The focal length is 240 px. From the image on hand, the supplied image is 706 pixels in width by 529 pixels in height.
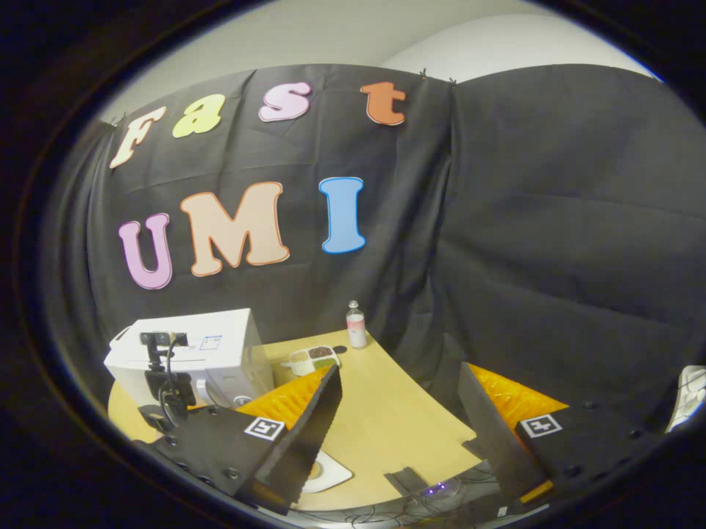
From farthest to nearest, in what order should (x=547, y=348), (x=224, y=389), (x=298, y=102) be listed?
(x=298, y=102) > (x=547, y=348) > (x=224, y=389)

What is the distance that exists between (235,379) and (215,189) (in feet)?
2.21

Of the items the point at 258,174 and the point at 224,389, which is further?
the point at 258,174

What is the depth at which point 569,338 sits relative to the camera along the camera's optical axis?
1.385 ft

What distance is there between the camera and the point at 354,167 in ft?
2.70

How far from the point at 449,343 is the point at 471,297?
0.995 feet

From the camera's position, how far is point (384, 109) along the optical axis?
0.82 m

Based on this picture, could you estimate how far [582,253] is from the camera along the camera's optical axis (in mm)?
396

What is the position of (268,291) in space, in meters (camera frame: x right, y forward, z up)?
(-0.313, 0.813, -0.107)

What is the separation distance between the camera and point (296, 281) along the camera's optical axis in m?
0.84

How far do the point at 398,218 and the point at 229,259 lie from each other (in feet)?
2.13

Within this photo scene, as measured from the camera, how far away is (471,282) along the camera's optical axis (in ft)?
2.52

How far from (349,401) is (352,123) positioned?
1.09m

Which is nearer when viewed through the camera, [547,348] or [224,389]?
[224,389]

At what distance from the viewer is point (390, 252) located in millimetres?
898

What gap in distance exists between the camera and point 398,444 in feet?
1.17

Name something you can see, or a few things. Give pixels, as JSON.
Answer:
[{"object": "plate", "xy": [326, 470]}]

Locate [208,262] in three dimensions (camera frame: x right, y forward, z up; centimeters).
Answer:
(-52.1, 72.1, 1.0)
